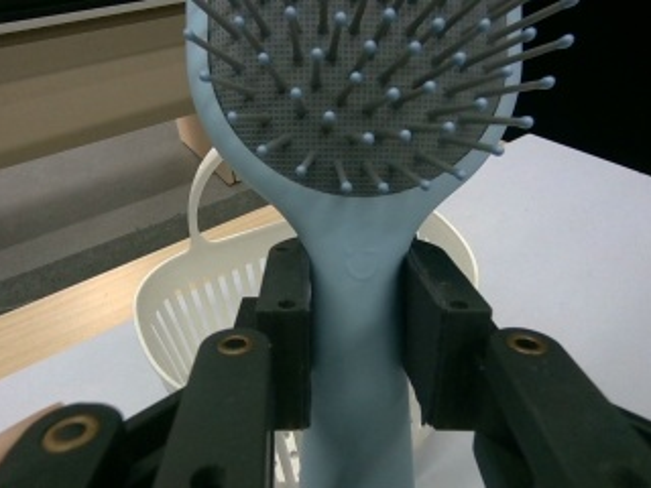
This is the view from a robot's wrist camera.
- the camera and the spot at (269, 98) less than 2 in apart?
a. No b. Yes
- a
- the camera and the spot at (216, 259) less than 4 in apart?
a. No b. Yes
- a
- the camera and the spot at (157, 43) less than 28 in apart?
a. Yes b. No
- b
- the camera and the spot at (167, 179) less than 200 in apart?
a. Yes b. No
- a
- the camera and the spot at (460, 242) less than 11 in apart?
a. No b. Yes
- b
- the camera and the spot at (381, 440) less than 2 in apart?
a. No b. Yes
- a
